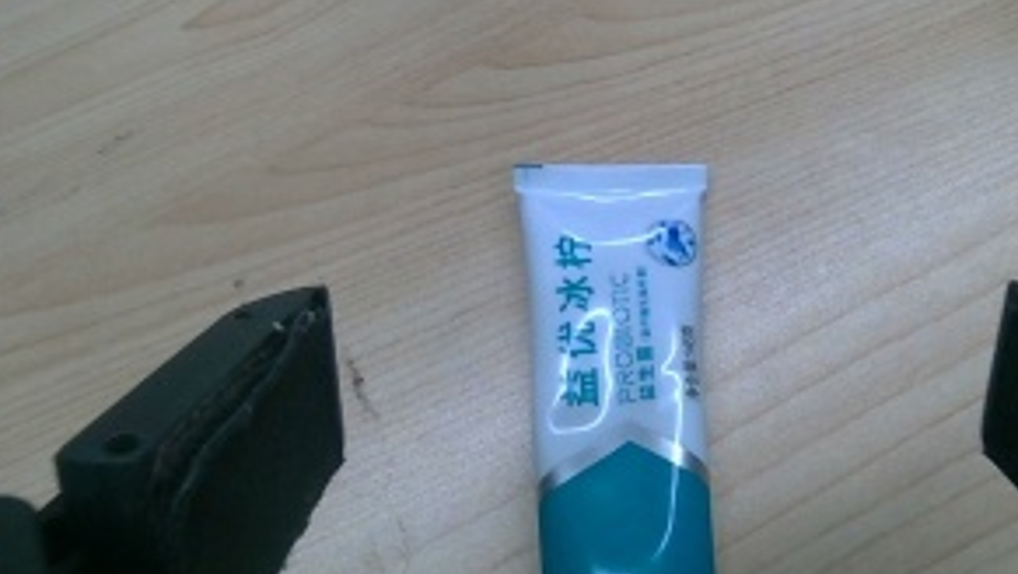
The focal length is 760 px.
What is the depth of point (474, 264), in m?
0.187
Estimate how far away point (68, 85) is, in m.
0.214
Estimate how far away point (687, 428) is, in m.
0.154
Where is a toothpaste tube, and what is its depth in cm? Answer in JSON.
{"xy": [610, 215], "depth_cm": 17.4}
